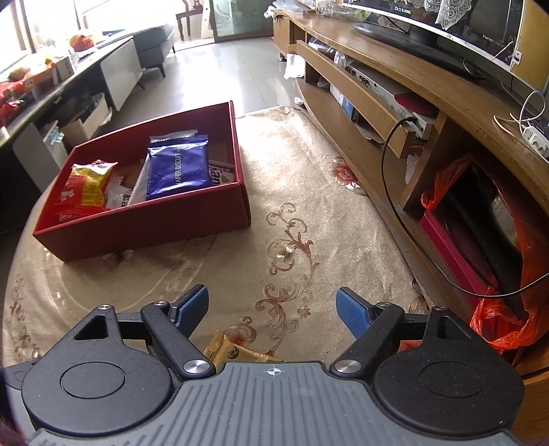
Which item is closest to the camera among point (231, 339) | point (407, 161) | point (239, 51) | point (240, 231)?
point (231, 339)

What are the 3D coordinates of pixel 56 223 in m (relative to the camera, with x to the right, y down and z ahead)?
(-0.297, -0.011, 0.257)

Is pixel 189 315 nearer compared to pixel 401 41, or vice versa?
pixel 189 315

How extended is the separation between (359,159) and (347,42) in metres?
0.286

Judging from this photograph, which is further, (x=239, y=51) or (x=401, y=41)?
(x=239, y=51)

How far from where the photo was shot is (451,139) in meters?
0.324

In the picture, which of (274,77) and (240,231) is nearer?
(240,231)

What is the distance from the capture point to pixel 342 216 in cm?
28.7

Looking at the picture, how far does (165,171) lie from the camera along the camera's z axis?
259 mm

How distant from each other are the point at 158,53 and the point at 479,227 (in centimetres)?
183.9

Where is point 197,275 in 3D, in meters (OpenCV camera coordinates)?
(-0.079, 0.045, 0.255)

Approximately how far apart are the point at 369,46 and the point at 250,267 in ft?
1.733

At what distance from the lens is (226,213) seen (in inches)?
10.06

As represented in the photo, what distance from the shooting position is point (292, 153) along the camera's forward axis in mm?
353

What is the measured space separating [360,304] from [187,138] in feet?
0.925

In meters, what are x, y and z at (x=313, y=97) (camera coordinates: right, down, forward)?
(0.137, -0.462, 0.790)

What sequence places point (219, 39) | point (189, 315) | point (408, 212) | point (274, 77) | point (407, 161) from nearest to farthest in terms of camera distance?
point (189, 315)
point (408, 212)
point (407, 161)
point (274, 77)
point (219, 39)

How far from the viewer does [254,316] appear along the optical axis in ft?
0.751

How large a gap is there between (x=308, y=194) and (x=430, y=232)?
28.6 cm

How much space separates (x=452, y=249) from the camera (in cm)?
37.5

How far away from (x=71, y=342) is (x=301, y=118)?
43.1cm

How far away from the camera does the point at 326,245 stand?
26.7 centimetres

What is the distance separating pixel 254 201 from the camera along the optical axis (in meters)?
0.305
